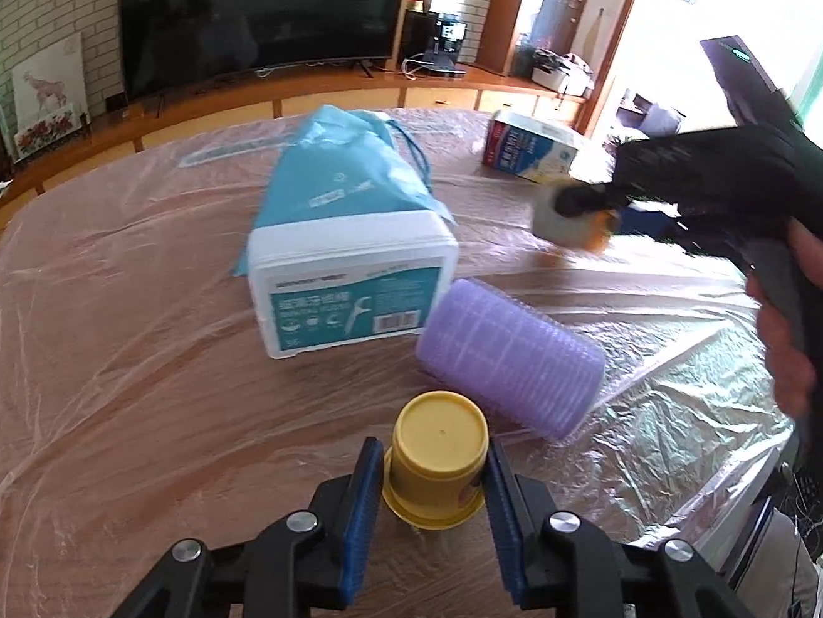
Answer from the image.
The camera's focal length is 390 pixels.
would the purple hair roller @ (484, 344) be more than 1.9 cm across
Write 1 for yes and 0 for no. 1
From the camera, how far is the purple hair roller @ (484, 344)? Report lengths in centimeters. approximately 13.9 cm
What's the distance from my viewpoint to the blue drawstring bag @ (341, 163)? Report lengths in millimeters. approximately 170 mm
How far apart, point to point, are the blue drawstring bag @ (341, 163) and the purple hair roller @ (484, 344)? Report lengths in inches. approximately 4.6 in
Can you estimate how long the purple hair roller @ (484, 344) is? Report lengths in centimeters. approximately 6.9 cm
